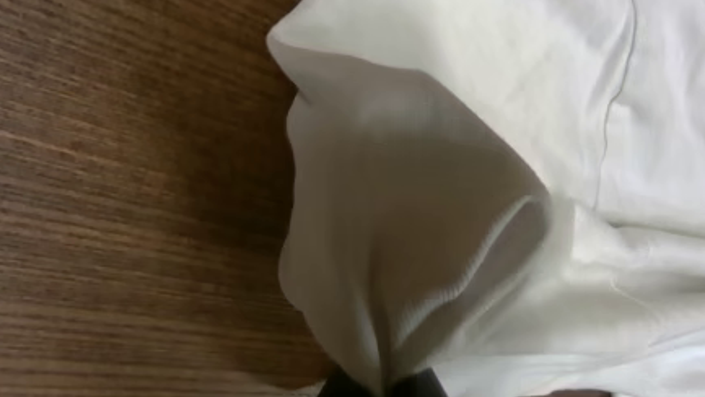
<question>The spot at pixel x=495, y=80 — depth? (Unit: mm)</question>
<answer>141 millimeters</answer>
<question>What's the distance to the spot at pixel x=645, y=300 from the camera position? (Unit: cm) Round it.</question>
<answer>20 centimeters</answer>
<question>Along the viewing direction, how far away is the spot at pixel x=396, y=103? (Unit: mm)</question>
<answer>116 millimeters</answer>
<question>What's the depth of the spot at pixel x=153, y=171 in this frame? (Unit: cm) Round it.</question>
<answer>12 centimeters</answer>
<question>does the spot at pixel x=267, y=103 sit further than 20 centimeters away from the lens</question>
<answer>No</answer>
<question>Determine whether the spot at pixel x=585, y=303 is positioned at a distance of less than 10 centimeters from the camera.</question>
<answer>No</answer>
